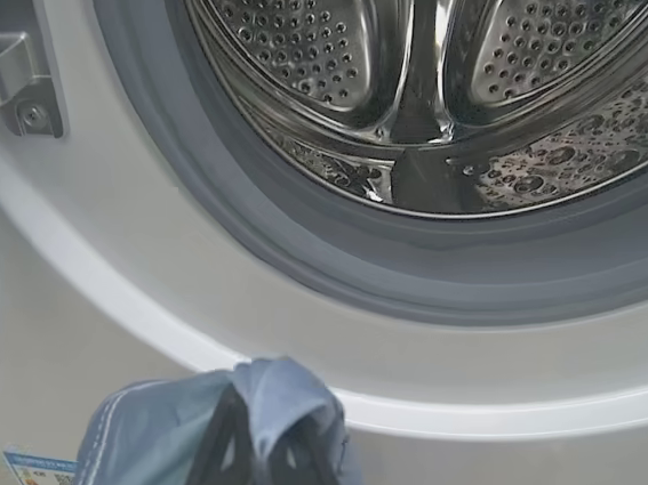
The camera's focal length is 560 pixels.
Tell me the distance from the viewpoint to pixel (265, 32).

~56.8 centimetres

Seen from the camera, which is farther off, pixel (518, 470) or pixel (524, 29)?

pixel (524, 29)

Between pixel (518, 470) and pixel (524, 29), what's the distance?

~39.9 centimetres

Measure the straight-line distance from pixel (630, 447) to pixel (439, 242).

~16.8 centimetres

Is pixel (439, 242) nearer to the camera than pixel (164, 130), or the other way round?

pixel (164, 130)

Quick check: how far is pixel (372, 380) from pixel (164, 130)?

~17.7 centimetres

